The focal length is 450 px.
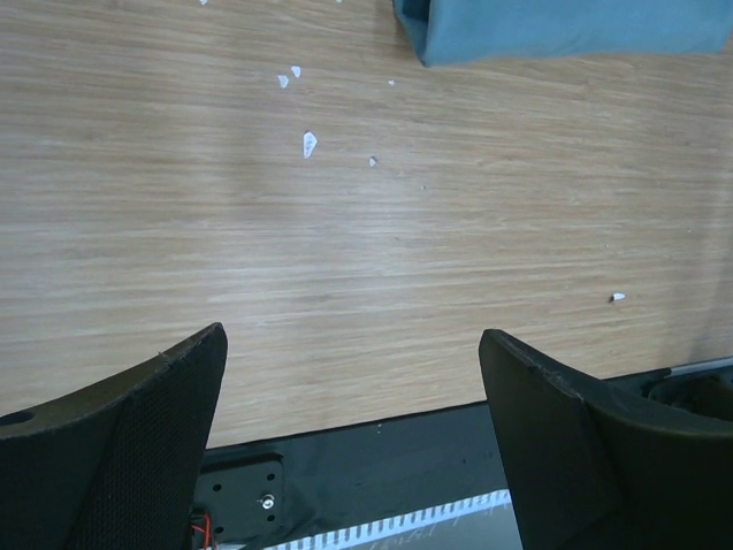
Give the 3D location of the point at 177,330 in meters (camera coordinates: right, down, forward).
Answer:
(-0.127, 0.038, 0.304)

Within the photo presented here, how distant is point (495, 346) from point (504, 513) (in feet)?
1.434

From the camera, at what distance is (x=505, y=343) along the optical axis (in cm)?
12.4

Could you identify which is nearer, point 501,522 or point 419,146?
point 419,146

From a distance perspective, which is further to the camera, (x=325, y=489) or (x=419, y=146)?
(x=325, y=489)

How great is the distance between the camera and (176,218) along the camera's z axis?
0.283 m

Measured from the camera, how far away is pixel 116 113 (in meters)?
0.256

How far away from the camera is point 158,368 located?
0.101 metres

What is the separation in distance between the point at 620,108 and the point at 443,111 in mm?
174

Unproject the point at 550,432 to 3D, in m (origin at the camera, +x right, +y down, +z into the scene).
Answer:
(0.039, 0.033, 0.095)

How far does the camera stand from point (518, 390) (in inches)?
4.47

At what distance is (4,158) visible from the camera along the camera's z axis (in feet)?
0.798

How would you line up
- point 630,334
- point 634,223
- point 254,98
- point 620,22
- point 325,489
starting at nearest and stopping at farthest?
point 254,98, point 620,22, point 325,489, point 634,223, point 630,334

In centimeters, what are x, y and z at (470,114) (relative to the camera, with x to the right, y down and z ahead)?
(7.7, -12.0, 33.6)

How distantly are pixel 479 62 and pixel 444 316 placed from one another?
0.648 ft

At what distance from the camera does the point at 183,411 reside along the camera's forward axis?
0.357 ft

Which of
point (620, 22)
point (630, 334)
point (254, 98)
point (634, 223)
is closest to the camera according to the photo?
point (254, 98)

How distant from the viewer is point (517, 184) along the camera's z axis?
1.210 feet

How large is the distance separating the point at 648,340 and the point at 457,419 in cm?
24.4

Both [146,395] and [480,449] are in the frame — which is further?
[480,449]

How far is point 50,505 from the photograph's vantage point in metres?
0.062

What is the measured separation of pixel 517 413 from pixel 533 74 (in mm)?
313

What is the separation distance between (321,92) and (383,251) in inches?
4.71
